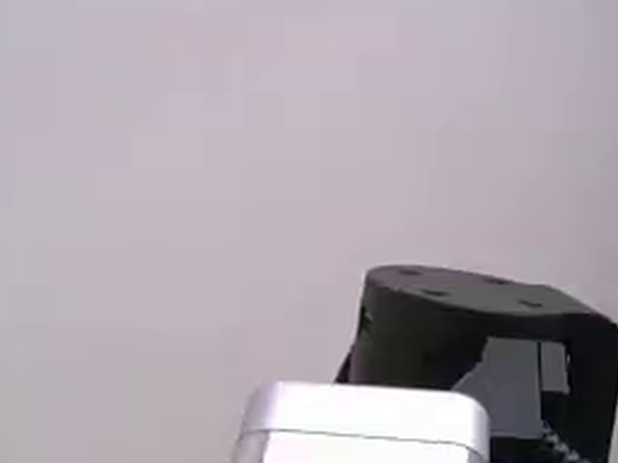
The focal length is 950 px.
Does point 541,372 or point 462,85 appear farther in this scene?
point 462,85

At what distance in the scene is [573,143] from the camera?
847 mm

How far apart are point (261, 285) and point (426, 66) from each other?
246mm

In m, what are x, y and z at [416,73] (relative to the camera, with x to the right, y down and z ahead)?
(0.095, -0.136, 0.847)

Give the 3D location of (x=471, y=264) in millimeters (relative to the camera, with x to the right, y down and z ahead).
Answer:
(151, 31, 870)

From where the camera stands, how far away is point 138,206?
0.880 meters

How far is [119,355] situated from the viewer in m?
0.902

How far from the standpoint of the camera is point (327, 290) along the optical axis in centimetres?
88.1

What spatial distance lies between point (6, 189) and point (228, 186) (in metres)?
0.200

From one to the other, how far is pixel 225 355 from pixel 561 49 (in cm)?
41.1

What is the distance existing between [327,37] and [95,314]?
0.330m

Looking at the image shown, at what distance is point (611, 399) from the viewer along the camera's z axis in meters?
0.251

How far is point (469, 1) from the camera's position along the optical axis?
32.89 inches

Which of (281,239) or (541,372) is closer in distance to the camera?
(541,372)

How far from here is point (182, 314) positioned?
0.893m

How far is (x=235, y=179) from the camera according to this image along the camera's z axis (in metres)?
0.871

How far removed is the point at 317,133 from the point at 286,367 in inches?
8.65

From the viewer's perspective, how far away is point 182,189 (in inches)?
34.44

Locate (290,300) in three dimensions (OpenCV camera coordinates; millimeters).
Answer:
(-16, 65, 884)

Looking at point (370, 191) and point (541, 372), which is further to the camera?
point (370, 191)

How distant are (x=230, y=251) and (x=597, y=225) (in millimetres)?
337
